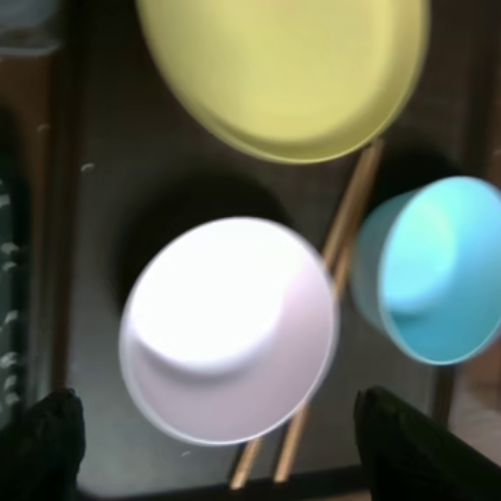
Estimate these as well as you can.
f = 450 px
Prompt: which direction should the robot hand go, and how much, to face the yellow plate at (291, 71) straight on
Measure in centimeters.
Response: The move is 4.7 cm to the right and 4.9 cm up.

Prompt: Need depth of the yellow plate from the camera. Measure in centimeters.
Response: It's roughly 28.0 cm from the lens.

